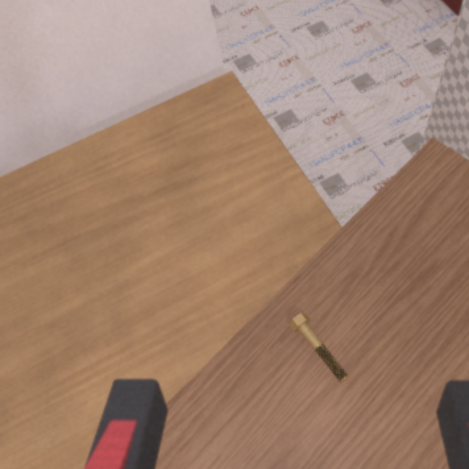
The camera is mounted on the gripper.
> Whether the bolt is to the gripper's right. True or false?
True
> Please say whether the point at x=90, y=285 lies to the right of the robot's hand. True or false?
False
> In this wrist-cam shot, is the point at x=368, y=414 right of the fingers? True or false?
True
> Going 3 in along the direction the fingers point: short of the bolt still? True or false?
True
